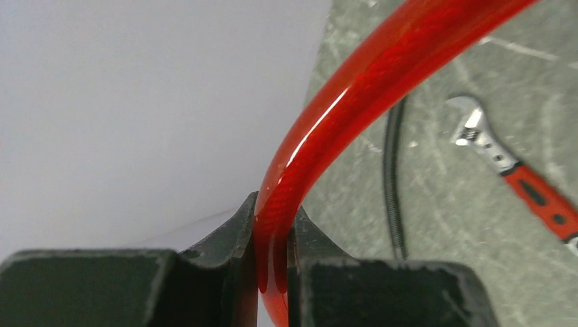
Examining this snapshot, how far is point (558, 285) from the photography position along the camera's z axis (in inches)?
15.12

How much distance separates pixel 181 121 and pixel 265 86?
0.590 ft

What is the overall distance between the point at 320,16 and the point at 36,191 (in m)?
0.575

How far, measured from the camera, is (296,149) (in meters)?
0.083

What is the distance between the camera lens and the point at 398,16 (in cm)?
6.7

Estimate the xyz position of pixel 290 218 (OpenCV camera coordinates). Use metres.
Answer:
(0.001, 0.017, 0.096)

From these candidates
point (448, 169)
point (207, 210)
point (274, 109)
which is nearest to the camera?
point (448, 169)

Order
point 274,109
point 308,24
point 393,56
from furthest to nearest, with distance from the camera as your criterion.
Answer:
point 274,109 → point 308,24 → point 393,56

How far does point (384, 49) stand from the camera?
6.8cm

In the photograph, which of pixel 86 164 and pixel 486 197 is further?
pixel 86 164

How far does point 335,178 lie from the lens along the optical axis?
65.1 centimetres

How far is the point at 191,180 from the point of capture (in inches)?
24.64

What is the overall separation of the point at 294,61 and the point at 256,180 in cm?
30.8

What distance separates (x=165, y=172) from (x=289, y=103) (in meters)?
0.301

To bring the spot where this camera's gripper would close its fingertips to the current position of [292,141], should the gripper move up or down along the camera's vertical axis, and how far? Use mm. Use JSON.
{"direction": "up", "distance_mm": 24}

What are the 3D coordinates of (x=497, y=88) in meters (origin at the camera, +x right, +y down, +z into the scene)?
(0.282, -0.103, 0.391)

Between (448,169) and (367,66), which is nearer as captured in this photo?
(367,66)

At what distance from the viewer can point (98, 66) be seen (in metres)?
0.406

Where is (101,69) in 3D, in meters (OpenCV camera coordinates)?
(-0.262, -0.134, 0.410)

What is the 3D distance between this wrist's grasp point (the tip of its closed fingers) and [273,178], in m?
0.061

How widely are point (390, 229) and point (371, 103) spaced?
20.32 inches

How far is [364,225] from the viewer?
0.616 m

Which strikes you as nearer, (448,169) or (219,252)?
(219,252)

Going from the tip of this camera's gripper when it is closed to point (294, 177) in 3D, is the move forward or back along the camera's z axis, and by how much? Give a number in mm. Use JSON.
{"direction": "back", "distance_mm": 62}

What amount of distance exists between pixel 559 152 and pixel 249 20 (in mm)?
479

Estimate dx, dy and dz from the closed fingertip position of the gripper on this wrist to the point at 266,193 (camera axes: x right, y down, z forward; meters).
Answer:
(-0.001, -0.008, -0.056)

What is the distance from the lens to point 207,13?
17.65 inches
